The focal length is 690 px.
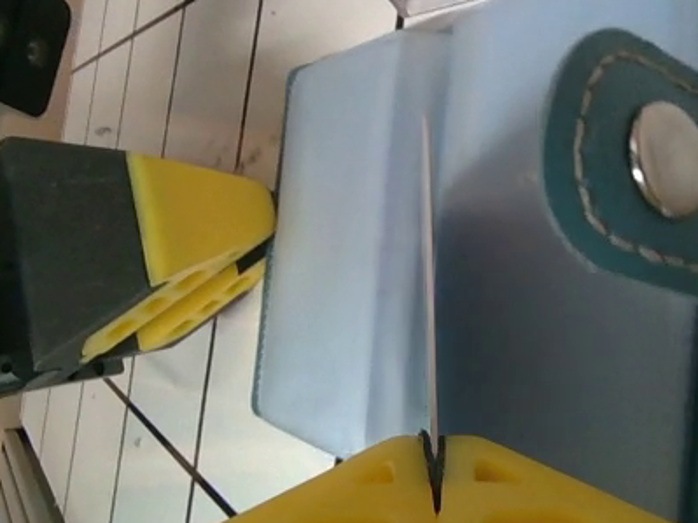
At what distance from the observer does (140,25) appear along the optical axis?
0.425 meters

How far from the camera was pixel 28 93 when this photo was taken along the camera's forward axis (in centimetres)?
22.9

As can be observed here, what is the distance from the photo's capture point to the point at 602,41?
0.057m

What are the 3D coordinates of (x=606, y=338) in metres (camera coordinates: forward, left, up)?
(0.092, -0.035, -0.011)

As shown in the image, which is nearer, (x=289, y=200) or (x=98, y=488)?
(x=289, y=200)

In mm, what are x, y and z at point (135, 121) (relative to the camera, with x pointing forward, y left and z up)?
(407, 121, 81)

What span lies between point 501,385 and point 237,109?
0.195m

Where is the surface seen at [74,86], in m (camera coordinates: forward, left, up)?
(0.593, 0.227, 0.146)

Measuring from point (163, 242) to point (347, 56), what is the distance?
6.6 cm

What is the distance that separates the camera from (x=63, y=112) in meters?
0.622

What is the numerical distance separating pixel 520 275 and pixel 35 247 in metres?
0.129

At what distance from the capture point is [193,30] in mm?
333

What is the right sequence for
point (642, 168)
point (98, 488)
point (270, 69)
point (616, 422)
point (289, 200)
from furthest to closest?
point (98, 488)
point (270, 69)
point (289, 200)
point (616, 422)
point (642, 168)

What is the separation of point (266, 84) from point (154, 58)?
0.536 ft

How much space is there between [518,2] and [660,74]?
0.065 meters

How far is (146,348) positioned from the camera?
0.746 ft

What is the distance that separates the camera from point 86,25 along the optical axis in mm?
579

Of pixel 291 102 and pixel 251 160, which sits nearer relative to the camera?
pixel 291 102

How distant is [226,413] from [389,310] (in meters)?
0.131

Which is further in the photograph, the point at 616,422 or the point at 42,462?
the point at 42,462

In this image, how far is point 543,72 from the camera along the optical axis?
0.107 meters

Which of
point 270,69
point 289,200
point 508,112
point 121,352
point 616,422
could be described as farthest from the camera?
point 270,69

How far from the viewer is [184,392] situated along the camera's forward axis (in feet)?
0.961
